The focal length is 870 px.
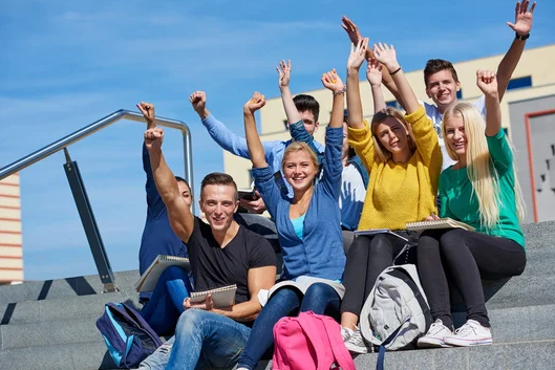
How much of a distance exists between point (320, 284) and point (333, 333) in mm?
428

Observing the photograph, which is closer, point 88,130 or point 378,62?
point 378,62

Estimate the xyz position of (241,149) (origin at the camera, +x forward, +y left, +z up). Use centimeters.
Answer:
(609, 25, 25)

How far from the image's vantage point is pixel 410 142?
4956 millimetres

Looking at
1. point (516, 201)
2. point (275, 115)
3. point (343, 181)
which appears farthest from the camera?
point (275, 115)

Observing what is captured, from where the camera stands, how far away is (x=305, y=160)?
16.1 feet

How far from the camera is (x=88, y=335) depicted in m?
5.70

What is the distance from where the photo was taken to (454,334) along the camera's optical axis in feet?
13.1

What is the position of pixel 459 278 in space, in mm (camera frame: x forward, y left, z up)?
(4197, -879, -452)

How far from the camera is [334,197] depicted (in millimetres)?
4899

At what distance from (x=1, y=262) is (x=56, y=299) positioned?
26564 millimetres

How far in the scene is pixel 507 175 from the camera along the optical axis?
4566 mm

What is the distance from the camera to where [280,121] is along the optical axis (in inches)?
1548

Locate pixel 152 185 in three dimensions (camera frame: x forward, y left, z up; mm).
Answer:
(5568, 803, 0)

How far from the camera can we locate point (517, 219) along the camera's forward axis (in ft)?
15.1

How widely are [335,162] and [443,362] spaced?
4.71 ft

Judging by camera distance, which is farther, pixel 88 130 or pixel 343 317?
pixel 88 130

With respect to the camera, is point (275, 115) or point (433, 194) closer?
point (433, 194)

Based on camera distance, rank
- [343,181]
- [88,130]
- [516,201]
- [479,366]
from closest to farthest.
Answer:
1. [479,366]
2. [516,201]
3. [343,181]
4. [88,130]

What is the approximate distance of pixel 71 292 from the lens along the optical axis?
6.72 m

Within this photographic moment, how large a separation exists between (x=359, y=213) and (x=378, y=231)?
878 millimetres

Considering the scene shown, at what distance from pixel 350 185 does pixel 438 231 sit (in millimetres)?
1164

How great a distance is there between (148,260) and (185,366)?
4.75 ft
